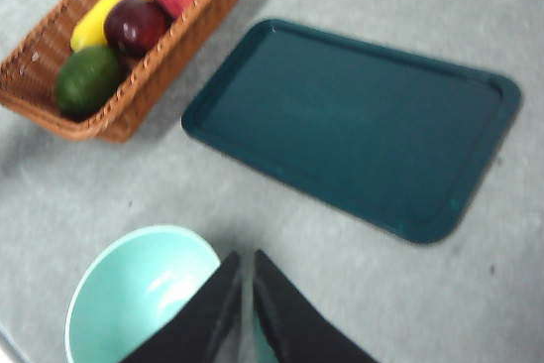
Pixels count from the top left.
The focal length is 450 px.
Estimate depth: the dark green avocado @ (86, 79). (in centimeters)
Relative to the camera, the dark green avocado @ (86, 79) sits at a depth of 44.5 cm.

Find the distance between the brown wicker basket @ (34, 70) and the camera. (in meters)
The brown wicker basket @ (34, 70) sits 0.515 m from the camera.

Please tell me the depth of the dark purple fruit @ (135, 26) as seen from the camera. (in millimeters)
The camera is separated from the dark purple fruit @ (135, 26) by 464 mm.

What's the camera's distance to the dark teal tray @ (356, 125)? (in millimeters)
The dark teal tray @ (356, 125) is at a depth of 385 mm.

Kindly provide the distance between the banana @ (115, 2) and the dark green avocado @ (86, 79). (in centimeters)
The banana @ (115, 2) and the dark green avocado @ (86, 79) are 11.7 cm apart.

